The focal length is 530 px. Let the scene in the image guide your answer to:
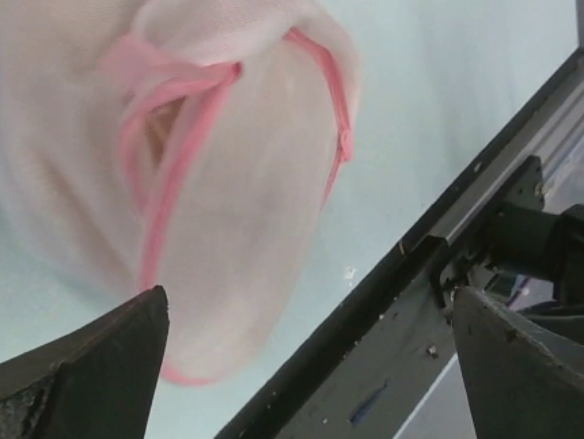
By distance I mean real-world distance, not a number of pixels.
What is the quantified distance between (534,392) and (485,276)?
43.6 centimetres

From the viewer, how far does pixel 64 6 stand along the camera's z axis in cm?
17.0

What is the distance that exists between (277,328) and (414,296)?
150 mm

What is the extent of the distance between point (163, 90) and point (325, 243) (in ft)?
0.72

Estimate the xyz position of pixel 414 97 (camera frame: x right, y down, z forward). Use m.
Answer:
(0.093, -0.092, 0.400)

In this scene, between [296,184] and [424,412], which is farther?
[424,412]

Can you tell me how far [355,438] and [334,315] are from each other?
0.11m

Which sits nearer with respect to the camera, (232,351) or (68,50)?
(68,50)

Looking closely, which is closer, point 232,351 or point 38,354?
point 38,354

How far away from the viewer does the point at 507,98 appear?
49.5cm

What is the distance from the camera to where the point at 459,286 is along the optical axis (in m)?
0.47

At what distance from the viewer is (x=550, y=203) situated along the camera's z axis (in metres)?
0.59

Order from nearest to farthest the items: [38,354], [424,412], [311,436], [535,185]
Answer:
[38,354], [311,436], [424,412], [535,185]

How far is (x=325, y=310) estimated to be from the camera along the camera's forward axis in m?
0.37

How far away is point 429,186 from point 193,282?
29.3 cm

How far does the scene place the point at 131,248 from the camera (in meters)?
0.18

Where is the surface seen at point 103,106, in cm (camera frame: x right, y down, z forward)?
(-5.5, -3.3, 15.8)

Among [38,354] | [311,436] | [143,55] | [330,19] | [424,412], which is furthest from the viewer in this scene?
[424,412]

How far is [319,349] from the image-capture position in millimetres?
387

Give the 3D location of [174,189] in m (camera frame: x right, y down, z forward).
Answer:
(-0.036, -0.009, 0.165)

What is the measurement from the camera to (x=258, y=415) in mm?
355

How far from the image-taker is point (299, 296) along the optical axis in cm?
35.4

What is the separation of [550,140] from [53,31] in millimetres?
536
